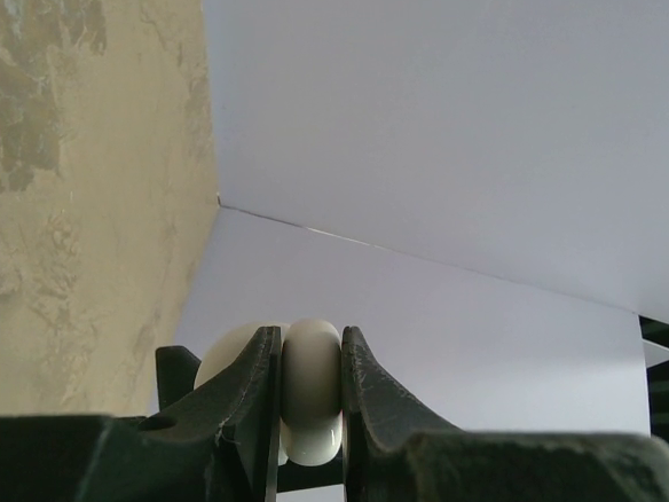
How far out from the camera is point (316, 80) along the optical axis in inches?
22.15

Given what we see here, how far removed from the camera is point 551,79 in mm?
501

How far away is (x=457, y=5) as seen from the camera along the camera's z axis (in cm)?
44.7

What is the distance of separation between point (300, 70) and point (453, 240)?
17.20 inches

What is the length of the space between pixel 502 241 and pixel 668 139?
0.312 meters

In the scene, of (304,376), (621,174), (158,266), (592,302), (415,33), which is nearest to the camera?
(304,376)

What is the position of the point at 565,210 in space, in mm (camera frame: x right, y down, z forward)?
(366, -64, 702)

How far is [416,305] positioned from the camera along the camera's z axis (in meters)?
0.865

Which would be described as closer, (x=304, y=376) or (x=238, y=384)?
(x=238, y=384)

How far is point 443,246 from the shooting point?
2.833ft

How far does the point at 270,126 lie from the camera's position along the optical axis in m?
0.652

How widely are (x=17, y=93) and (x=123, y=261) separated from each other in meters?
0.223

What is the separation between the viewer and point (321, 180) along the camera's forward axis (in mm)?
746

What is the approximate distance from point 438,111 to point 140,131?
1.184ft

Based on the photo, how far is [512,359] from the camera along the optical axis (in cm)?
85.8

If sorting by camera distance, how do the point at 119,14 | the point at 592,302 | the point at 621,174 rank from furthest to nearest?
the point at 592,302, the point at 621,174, the point at 119,14

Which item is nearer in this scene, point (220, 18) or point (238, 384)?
point (238, 384)

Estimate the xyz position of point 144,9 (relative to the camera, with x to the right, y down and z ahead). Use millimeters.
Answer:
(-144, -183, 339)

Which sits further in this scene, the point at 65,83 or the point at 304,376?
the point at 65,83

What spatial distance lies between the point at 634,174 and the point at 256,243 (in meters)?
0.619

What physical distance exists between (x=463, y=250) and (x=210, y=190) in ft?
1.582

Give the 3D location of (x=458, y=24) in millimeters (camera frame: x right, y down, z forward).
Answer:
(129, -235, 464)

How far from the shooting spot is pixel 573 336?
2.984ft
